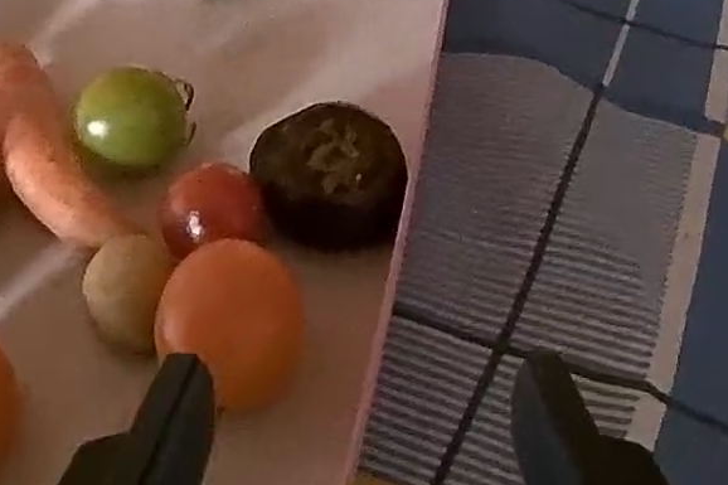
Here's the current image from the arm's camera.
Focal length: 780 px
- If x were measured rightward from the left edge, which of the green fruit at pixel <130, 115> and the image centre would have the higher x, the centre or the object?
A) the object
B) the centre
- B)
- If the aim is to nudge the dark brown fruit at pixel <329, 175> so it ends up further from the red tomato at pixel <212, 207>, should the gripper contact the dark brown fruit at pixel <329, 175> on its right or left side from the camera's perspective?
A) left
B) right
- A)
